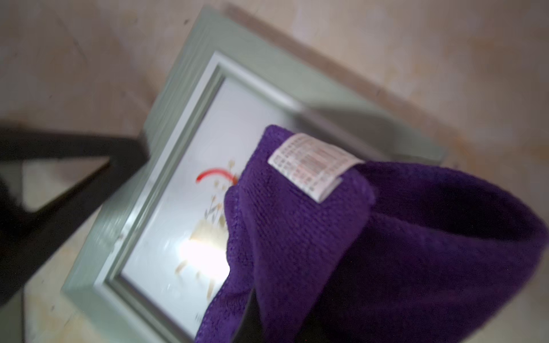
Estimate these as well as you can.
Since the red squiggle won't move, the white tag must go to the left in the image to meet it.
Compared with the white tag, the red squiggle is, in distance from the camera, farther.
